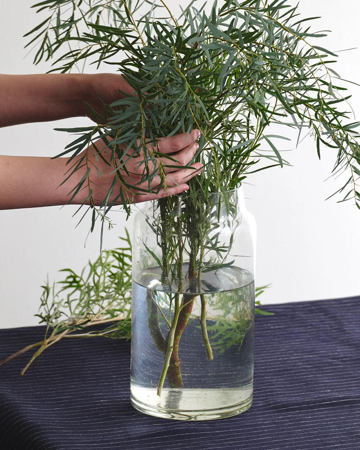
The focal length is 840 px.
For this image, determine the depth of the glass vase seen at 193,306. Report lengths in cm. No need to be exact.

111cm.

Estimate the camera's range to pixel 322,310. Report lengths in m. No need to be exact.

1.49m.

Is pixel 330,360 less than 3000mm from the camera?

Yes.

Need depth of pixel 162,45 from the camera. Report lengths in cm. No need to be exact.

95cm.

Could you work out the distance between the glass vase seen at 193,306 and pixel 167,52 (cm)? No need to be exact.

35cm.

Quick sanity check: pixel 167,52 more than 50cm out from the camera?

Yes.

